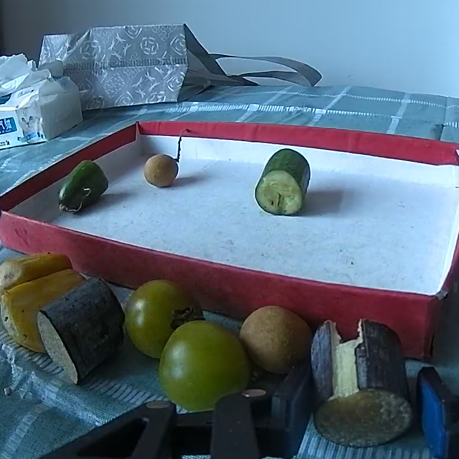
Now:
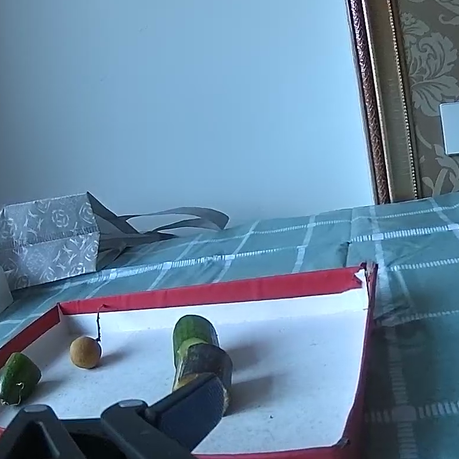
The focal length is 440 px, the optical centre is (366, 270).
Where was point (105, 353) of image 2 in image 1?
[180, 175]
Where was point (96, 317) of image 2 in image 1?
[177, 140]
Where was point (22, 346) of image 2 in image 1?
[93, 156]
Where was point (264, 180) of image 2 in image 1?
[363, 49]
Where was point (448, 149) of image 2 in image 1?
out of view
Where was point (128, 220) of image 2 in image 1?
[218, 59]
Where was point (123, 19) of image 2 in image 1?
out of view
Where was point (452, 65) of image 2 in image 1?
out of view
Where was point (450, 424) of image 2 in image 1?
out of view
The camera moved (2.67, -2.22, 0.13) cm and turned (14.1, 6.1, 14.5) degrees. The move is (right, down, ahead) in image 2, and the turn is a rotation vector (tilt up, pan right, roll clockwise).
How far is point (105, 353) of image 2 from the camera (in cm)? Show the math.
Same point in image 1: (180, 175)
Lens distortion: too large to triangulate
Depth by eye: about 31.4 cm
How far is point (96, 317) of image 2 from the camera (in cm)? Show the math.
Same point in image 1: (177, 140)
Lens distortion: too large to triangulate
Depth by eye: about 35.7 cm
